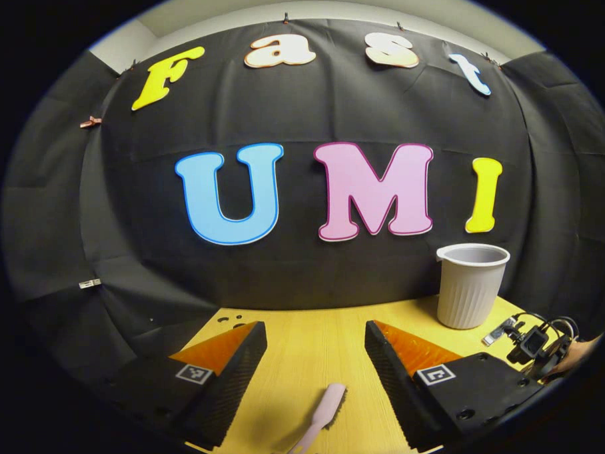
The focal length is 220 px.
Prompt: Camera distance of the surface at (368, 211)?
Response: The camera is 21.2 in from the surface at (368, 211).

Prompt: The surface at (158, 287) further away than the desktop @ (313, 343)? (yes/no)
Response: Yes

Prompt: Depth to the bin @ (472, 285), please.
Response: About 15.5 in.

